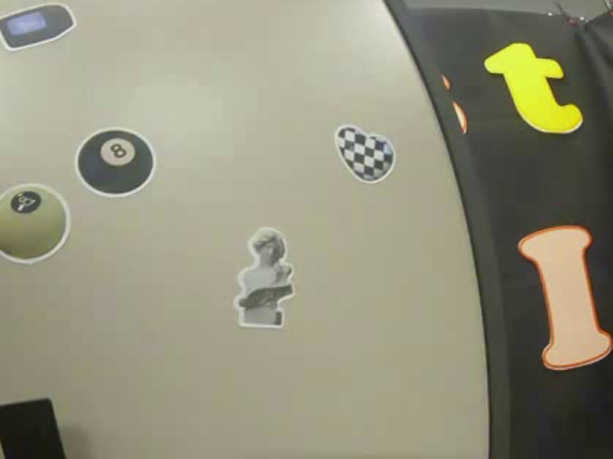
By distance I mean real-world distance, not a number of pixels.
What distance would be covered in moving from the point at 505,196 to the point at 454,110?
585 mm

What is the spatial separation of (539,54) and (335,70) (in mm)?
934

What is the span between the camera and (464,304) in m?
0.334

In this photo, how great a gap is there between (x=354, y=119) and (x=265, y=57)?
0.084m

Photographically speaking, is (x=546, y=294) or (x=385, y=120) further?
(x=546, y=294)

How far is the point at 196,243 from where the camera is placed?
281 mm

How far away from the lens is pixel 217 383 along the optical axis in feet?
0.858

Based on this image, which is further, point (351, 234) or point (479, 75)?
point (479, 75)

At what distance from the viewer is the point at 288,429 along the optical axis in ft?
0.881

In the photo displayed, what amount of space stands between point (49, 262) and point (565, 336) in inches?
35.07

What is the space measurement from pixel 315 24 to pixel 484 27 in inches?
35.46

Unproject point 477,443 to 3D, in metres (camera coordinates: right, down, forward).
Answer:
(0.143, 0.176, 0.314)

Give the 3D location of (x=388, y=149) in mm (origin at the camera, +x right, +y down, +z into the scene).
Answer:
(62, -69, 345)

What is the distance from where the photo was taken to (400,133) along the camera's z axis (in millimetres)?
352

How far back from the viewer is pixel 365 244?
0.319m

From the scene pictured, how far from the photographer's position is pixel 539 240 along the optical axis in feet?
2.821

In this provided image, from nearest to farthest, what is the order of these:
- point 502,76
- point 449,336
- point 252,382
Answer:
point 252,382 → point 449,336 → point 502,76

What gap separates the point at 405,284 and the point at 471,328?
0.223 feet

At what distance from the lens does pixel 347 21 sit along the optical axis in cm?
37.3

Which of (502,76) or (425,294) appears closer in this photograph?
(425,294)

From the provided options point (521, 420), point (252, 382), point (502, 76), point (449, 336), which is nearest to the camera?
point (252, 382)

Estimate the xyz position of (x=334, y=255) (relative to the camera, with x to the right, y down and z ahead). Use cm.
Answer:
(1.8, 1.9, 30.9)

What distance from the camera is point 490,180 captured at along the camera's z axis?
895 millimetres
